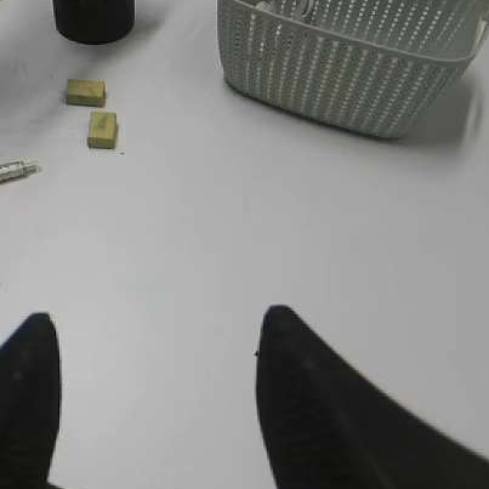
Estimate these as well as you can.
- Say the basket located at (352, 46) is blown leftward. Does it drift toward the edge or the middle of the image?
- The middle
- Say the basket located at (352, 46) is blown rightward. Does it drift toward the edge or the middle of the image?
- The edge
